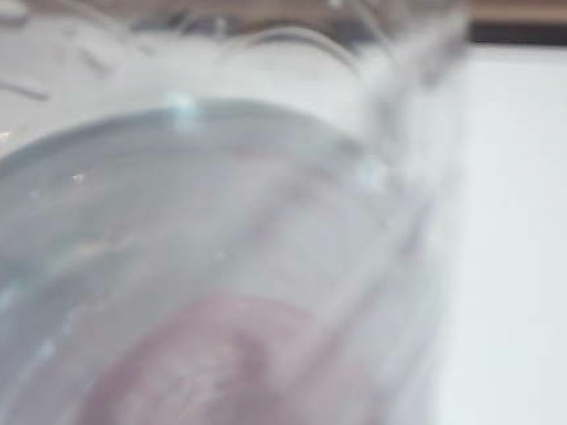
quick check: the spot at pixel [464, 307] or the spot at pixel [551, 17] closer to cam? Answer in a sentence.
Of the spot at pixel [464, 307] and the spot at pixel [551, 17], nearest the camera position is the spot at pixel [464, 307].
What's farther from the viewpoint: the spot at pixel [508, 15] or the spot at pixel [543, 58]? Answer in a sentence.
Between the spot at pixel [508, 15] and the spot at pixel [543, 58], the more distant from the lens is the spot at pixel [508, 15].
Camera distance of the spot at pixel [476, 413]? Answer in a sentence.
The range from the camera to the spot at pixel [476, 413] is 18.8 centimeters.
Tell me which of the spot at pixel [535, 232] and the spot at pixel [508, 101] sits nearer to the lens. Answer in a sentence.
Of the spot at pixel [535, 232] and the spot at pixel [508, 101], the lower depth value goes to the spot at pixel [535, 232].
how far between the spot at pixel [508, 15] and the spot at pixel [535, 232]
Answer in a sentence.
The segment joining the spot at pixel [508, 15] and the spot at pixel [535, 232] has a length of 26.4 centimeters.
